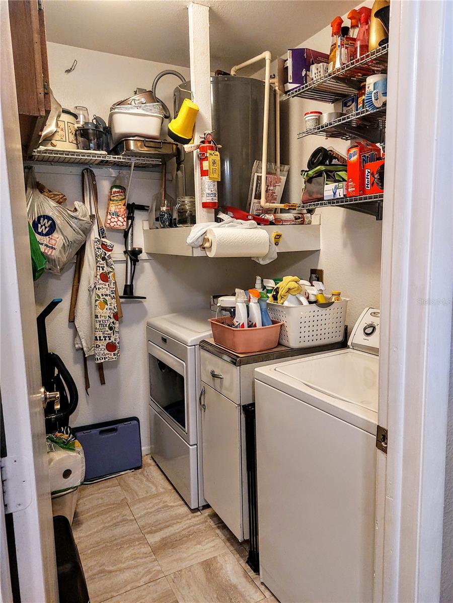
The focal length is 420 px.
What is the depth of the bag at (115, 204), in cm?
246.5
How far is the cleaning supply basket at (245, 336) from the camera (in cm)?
186.9
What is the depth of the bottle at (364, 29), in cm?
173.0
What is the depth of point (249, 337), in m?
1.81
